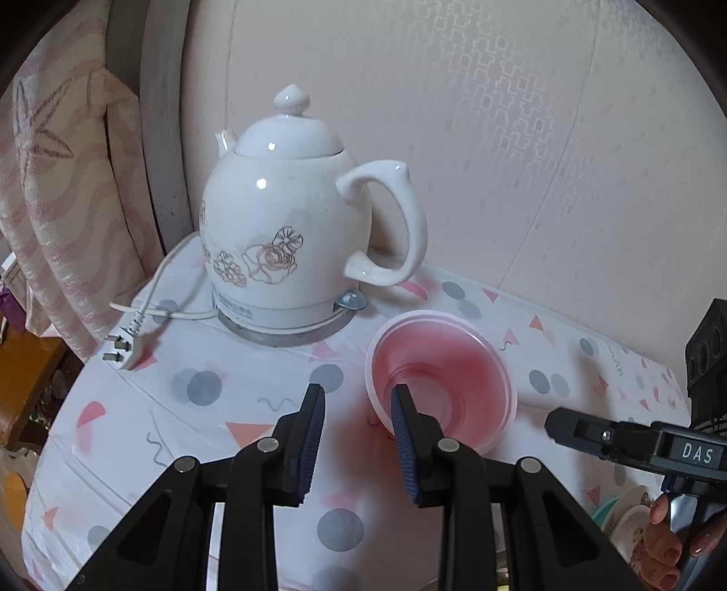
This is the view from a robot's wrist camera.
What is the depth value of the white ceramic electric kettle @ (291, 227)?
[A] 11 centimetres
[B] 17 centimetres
B
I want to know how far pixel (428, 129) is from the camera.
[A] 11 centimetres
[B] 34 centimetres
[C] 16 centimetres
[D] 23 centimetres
D
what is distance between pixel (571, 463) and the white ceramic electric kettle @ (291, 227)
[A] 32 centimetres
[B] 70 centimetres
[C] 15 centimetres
A
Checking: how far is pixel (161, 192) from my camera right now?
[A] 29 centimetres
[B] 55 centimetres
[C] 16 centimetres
A
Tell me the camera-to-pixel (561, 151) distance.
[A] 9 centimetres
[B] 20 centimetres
B
